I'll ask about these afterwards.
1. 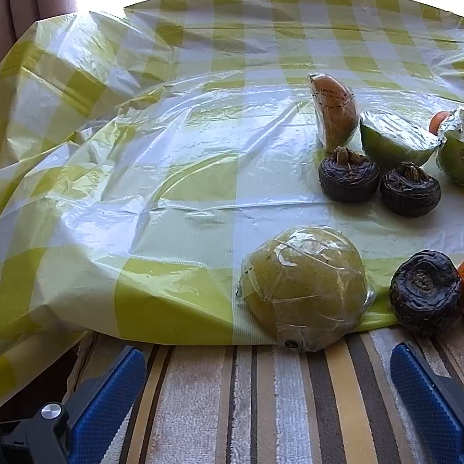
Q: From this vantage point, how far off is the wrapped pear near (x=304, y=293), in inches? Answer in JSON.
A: {"estimate_in": 4.6}
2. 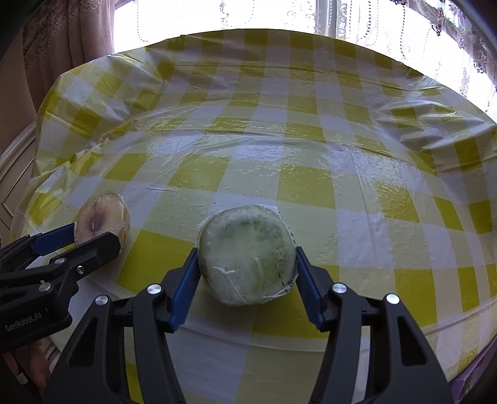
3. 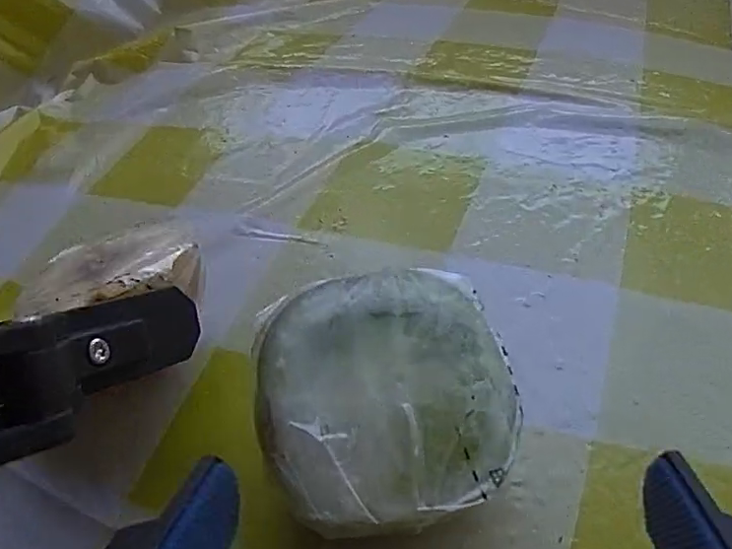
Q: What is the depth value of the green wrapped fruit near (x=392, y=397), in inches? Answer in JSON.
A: {"estimate_in": 4.9}
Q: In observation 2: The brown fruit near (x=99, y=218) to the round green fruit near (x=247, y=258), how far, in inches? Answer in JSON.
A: {"estimate_in": 4.9}
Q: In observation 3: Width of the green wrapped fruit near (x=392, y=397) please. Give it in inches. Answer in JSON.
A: {"estimate_in": 2.2}
